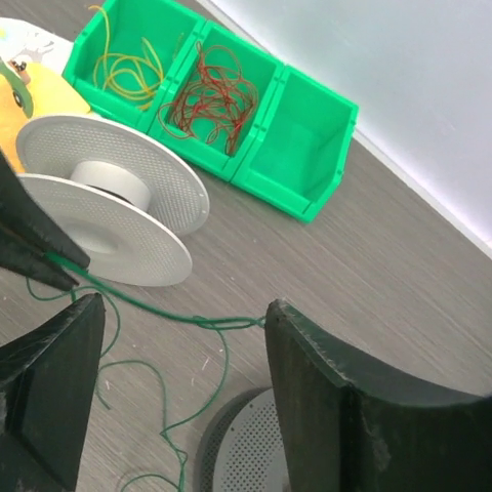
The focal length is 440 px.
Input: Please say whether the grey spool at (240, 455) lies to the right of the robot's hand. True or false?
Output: True.
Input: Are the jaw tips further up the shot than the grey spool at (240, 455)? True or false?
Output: True.
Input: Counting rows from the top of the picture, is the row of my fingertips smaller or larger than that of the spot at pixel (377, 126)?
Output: Larger.
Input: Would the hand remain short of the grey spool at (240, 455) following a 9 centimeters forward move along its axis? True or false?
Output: False.
